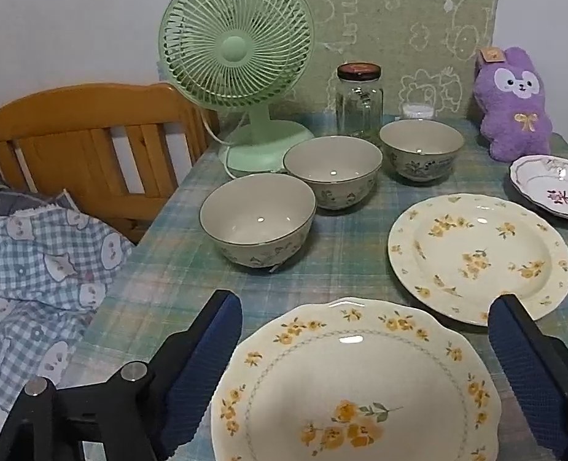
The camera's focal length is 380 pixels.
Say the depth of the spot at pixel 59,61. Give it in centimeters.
74.5 cm
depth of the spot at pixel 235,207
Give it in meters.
0.434 m
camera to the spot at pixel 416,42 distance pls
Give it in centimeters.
59.7 cm
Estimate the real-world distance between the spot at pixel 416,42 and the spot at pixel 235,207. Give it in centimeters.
46.0 cm
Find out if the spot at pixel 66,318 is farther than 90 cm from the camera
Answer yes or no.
no
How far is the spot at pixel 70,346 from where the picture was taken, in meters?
0.552 m
